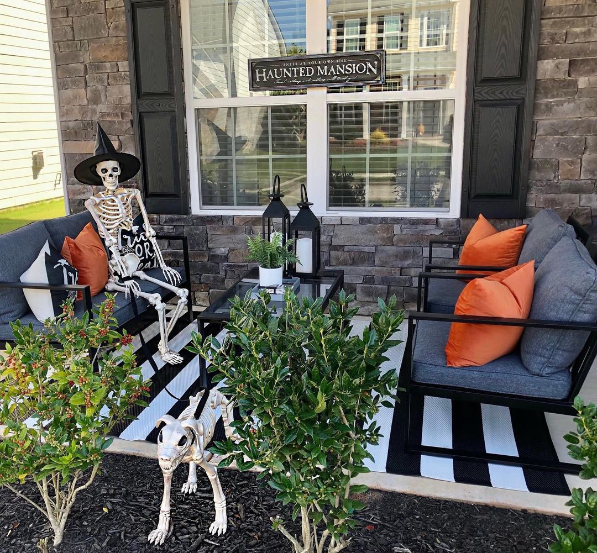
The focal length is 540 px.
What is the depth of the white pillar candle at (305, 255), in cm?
343.8
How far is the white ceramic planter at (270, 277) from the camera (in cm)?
312.7
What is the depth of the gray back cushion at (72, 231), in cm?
355.3
